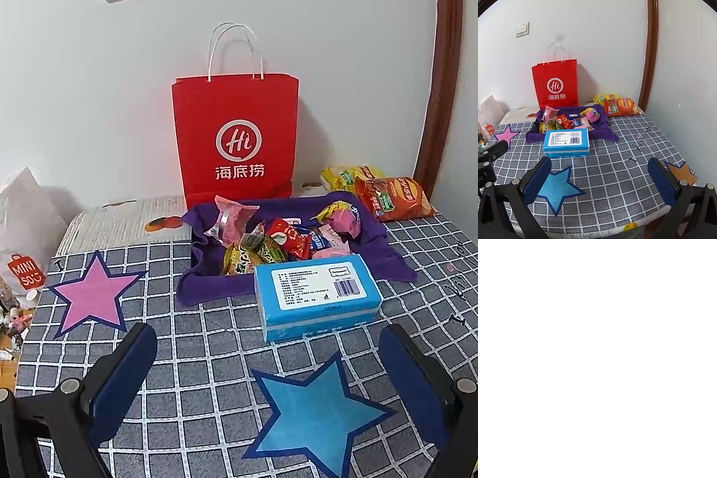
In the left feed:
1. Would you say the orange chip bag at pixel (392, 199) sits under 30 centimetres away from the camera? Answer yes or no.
no
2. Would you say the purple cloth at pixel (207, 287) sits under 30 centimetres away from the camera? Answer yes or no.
no
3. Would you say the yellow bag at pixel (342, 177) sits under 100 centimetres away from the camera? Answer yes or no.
yes
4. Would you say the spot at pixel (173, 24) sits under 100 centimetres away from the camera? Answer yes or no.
yes
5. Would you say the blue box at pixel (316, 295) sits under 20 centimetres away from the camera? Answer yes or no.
no
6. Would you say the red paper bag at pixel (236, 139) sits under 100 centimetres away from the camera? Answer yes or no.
yes
